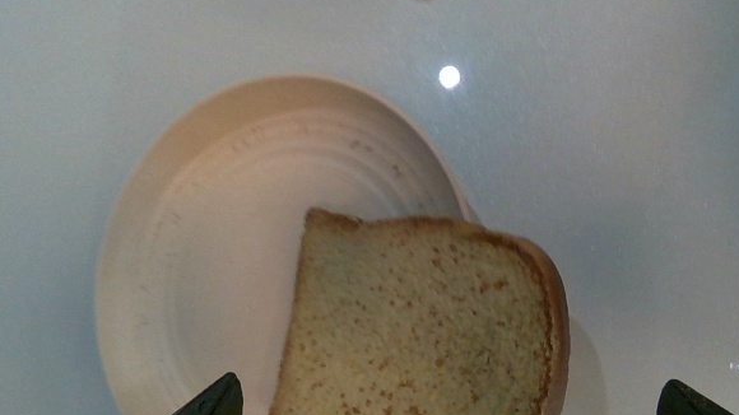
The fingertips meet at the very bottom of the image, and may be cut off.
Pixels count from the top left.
After going 8 inches forward, am I still short of the bread seen at (423, 365)? Format: JSON
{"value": false}
How far to the left or right of where the gripper is pointing is the plate seen at (201, 243), in inches? Round it. Format: JSON Count right as positive.
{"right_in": -5}
what's the forward distance to the plate seen at (201, 243) from the fingertips along the gripper's pointing direction
Report lengths in inches. Round it. Format: JSON
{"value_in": 7}
